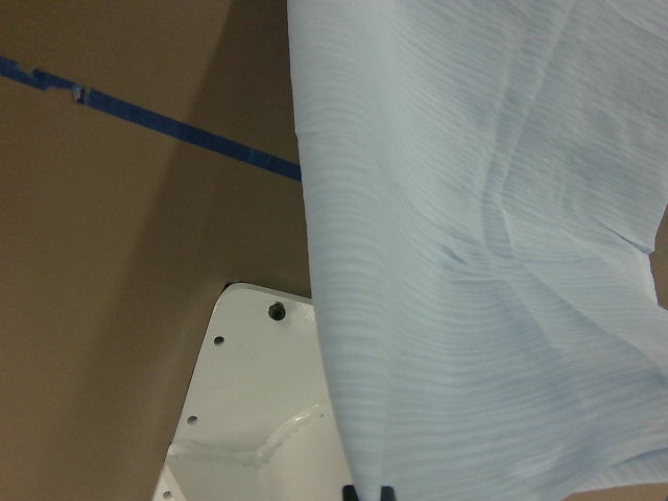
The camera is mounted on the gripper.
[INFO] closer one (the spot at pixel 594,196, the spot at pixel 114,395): the spot at pixel 114,395
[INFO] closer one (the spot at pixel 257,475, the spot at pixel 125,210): the spot at pixel 125,210
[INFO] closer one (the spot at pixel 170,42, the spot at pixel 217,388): the spot at pixel 170,42
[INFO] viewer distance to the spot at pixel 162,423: 32.7cm
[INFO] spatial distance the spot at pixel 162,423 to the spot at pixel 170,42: 24.1cm
